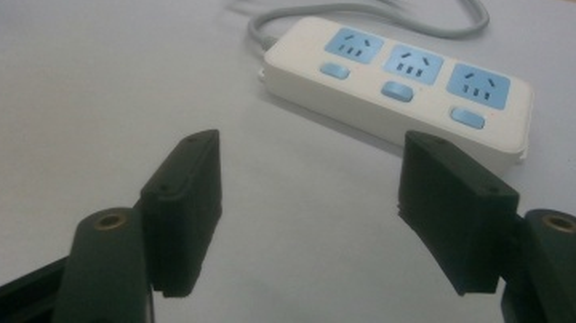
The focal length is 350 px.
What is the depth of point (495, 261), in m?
0.072
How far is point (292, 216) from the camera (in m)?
0.189
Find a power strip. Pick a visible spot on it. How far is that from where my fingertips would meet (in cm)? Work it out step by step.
Where the fingertips would meet: at (306, 157), depth ≈ 11.2 cm
Power strip: at (380, 83), depth ≈ 21.6 cm
Forward = object depth - fingertip depth = 21.6 - 11.2 = 10.4 cm
Right of the fingertips ≈ 5.4 cm
Down from the fingertips ≈ -3.8 cm
Distance = √(forward² + right² + down²) = √(10.4² + 5.4² + (-3.8)²) = 12.3 cm
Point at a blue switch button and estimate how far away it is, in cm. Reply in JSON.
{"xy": [463, 115], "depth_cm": 19.8}
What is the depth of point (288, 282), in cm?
16.7
